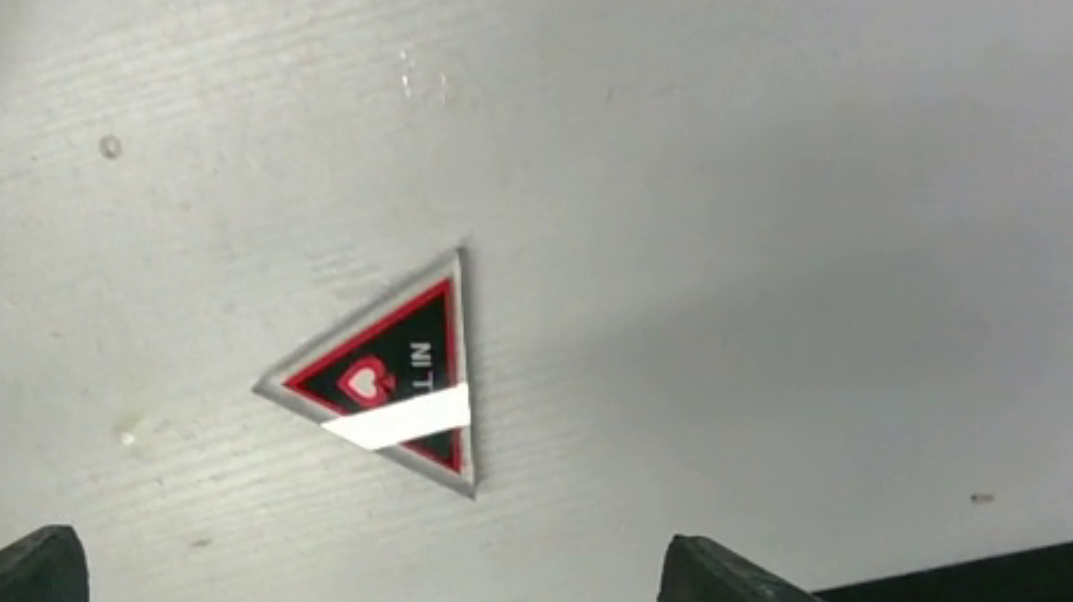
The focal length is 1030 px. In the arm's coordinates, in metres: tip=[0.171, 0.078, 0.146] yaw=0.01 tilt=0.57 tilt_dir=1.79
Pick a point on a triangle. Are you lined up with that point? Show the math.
Triangle: at (372, 377)
Where the gripper would land: (444, 328)
Gap right in the picture ≈ -0.020 m
Gap up in the picture ≈ -0.015 m
Picture right, in the arm's axes = (cos(yaw), sin(yaw)) = (cos(0.01), sin(0.01)) = (1.000, 0.010)
Picture up, in the arm's axes = (-sin(yaw), cos(yaw)) = (-0.010, 1.000)
Move = gap right × picture right + gap up × picture up = -0.020 × (1.000, 0.010) + (-0.015) × (-0.010, 1.000) = (-0.020, -0.015) m
New position = tip + move = (0.171, 0.078) + (-0.020, -0.015) = (0.151, 0.063) m
Length of the move = √((-0.020)² + (-0.015)²) = 0.025 m
Lined up (within 0.02 m)? 0.025 ≥ 0.02, so no
